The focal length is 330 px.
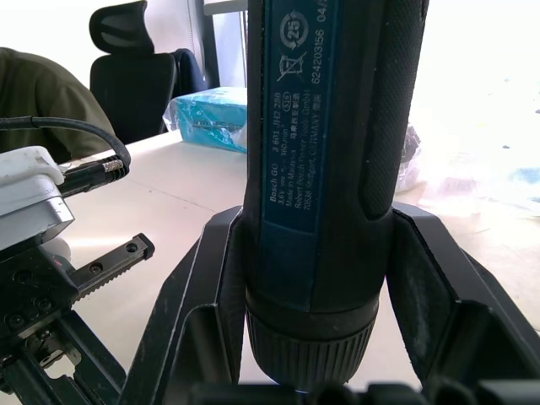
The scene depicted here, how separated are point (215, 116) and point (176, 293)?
1.799 feet

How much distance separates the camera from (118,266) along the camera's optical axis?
6.91 inches

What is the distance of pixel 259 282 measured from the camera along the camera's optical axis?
0.266ft

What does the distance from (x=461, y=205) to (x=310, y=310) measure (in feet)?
1.134

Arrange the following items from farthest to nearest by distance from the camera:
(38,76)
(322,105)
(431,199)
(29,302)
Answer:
(38,76) > (431,199) > (29,302) > (322,105)

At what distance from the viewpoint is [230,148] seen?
578 mm

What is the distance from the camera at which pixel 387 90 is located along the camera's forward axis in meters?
0.060

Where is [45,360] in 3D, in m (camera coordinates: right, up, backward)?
(-0.098, -0.070, -0.143)

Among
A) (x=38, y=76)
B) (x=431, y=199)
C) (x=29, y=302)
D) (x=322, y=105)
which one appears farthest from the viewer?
(x=38, y=76)

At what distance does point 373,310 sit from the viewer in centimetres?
8.4

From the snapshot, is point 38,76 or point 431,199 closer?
point 431,199

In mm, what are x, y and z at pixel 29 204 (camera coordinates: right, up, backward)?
(-85, -2, -116)

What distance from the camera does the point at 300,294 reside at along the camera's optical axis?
0.252 feet

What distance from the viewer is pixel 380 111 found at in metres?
0.061

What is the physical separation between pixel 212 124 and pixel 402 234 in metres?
0.550

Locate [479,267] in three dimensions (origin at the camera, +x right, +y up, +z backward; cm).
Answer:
(4.1, -1.3, -6.3)

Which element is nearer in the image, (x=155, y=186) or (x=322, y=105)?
(x=322, y=105)

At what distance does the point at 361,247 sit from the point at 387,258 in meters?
0.012

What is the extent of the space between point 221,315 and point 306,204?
0.089 ft

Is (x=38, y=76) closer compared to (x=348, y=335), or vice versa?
(x=348, y=335)

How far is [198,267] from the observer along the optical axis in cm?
6.7

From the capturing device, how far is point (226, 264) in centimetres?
6.8

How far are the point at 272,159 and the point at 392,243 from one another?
3.8 cm
